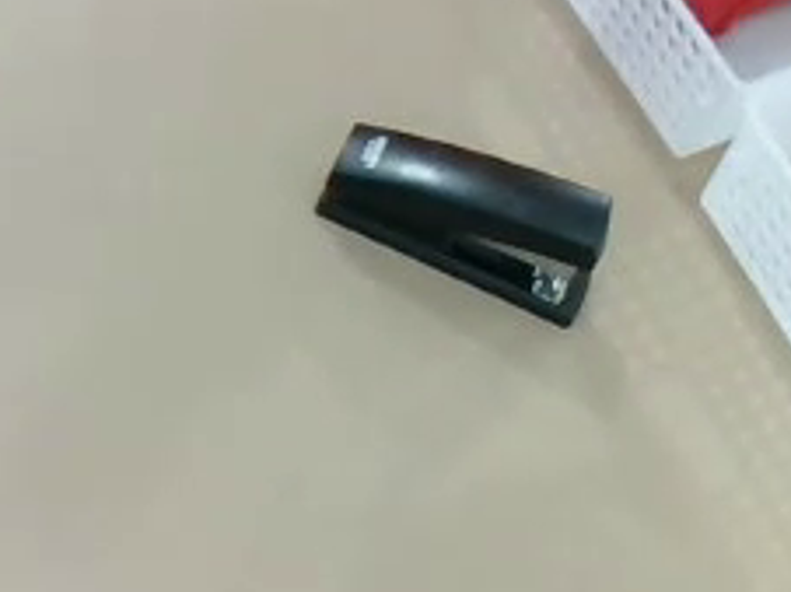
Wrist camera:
The longest side of the black stapler is approximately 11.0 centimetres.
Along the camera's viewing axis, the black stapler is 49.6 centimetres out.
